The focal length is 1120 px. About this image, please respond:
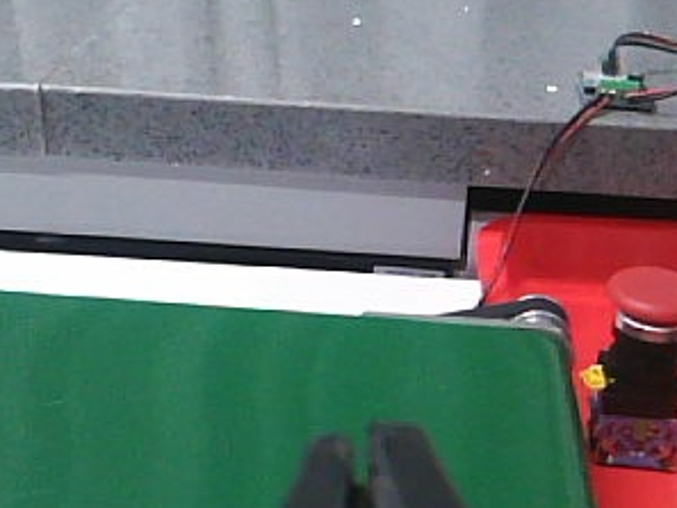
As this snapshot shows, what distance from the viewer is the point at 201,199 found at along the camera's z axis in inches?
23.55

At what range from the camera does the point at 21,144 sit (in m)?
0.583

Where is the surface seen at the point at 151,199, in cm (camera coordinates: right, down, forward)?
(-10.0, -2.9, 60.0)

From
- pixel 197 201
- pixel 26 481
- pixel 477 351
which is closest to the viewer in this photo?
pixel 26 481

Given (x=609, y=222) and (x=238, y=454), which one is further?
(x=609, y=222)

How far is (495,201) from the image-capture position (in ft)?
1.917

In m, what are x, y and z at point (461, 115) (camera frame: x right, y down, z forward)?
(0.061, -0.069, 0.557)

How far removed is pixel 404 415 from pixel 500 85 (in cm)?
28.1

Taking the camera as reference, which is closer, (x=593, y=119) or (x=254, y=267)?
(x=593, y=119)

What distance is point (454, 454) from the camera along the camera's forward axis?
1.144 ft

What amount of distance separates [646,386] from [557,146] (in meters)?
0.153

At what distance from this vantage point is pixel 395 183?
22.96 inches

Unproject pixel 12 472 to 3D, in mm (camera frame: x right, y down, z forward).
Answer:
(-95, 64, 333)

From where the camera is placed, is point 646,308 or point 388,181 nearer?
point 646,308

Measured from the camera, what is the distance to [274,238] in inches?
24.01

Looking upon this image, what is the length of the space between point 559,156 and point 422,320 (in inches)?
6.96

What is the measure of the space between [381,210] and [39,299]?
0.222 metres

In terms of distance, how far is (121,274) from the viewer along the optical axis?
59.6cm

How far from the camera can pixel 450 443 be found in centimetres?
35.3

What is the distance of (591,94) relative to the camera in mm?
578

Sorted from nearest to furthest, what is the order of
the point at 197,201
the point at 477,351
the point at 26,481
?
the point at 26,481 < the point at 477,351 < the point at 197,201

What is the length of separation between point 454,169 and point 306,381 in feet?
0.717

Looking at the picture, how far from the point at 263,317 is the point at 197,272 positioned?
193 mm
